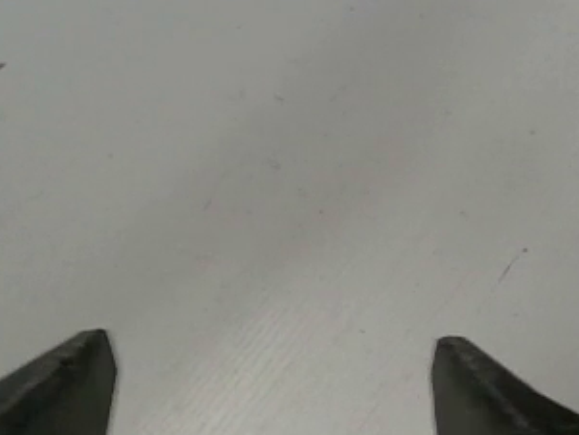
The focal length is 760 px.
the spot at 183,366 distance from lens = 33 cm
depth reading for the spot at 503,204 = 36 cm
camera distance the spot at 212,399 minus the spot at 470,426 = 21 cm
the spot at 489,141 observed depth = 39 cm
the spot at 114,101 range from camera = 44 cm
